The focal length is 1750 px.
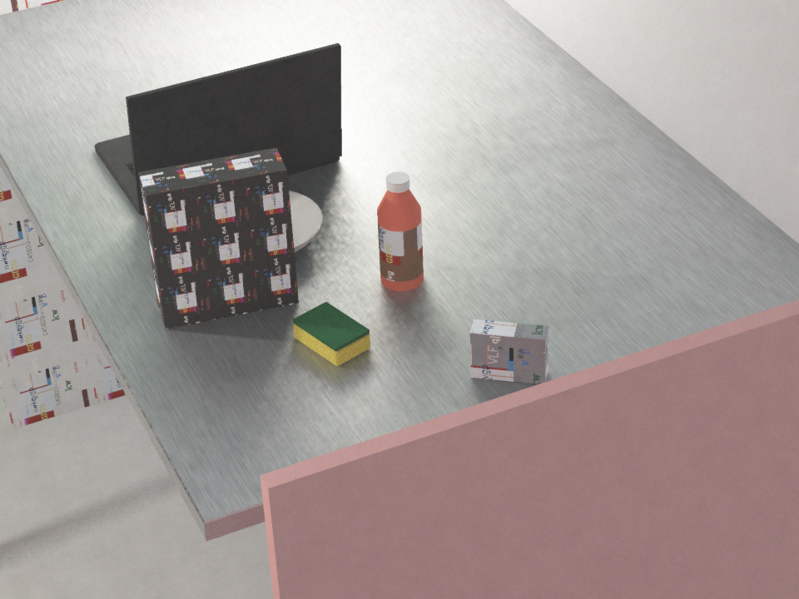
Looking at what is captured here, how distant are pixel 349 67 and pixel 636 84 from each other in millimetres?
466

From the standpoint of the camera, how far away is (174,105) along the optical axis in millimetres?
2349

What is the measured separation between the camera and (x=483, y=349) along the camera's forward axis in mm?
2088

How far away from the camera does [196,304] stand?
2213 millimetres

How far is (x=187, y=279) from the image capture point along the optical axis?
86.17 inches

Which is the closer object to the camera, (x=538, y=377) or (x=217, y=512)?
(x=217, y=512)

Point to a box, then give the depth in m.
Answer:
(508,351), 2.082 m

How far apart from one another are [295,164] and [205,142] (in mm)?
155

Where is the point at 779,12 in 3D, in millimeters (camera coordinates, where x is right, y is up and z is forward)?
(483, 364, 2220)

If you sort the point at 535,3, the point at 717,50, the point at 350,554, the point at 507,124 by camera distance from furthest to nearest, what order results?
the point at 535,3 → the point at 507,124 → the point at 717,50 → the point at 350,554

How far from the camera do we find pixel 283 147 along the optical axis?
248.0 centimetres

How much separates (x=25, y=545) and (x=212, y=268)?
1.184m

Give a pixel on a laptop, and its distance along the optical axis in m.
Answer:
[234,119], 2.409 m

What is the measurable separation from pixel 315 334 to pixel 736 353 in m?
0.612

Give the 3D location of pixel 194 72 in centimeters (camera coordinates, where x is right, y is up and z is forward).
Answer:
(-32.7, 36.1, 278.6)

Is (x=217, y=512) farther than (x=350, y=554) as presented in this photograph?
Yes

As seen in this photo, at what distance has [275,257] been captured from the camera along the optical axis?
2.208 m

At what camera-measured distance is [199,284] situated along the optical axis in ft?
7.210

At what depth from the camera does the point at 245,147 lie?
8.037 ft
